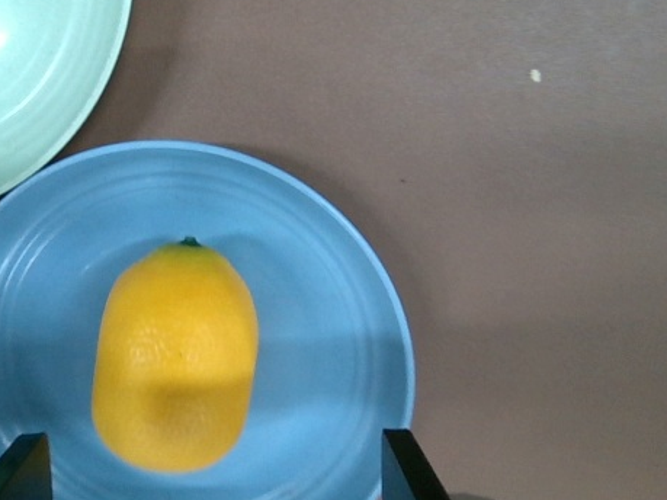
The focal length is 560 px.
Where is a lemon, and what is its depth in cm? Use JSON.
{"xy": [175, 356], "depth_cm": 18.7}
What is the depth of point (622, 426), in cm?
24.4
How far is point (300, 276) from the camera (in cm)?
23.3
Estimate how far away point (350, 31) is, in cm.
22.0
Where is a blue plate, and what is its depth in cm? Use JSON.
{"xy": [337, 323], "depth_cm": 23.5}
